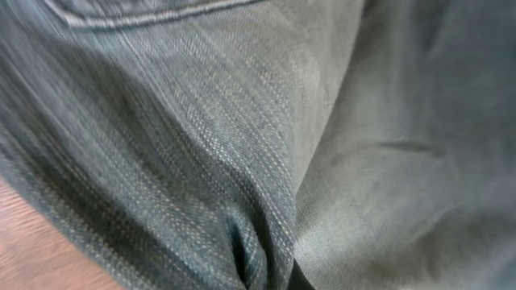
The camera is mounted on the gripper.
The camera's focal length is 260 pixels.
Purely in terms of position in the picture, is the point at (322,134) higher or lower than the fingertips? In the picture, the point at (322,134) appears higher than the fingertips.
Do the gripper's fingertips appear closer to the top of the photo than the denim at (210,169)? No.
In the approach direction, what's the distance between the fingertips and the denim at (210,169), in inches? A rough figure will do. 3in from the fingertips.
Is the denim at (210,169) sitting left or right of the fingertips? My answer: left.
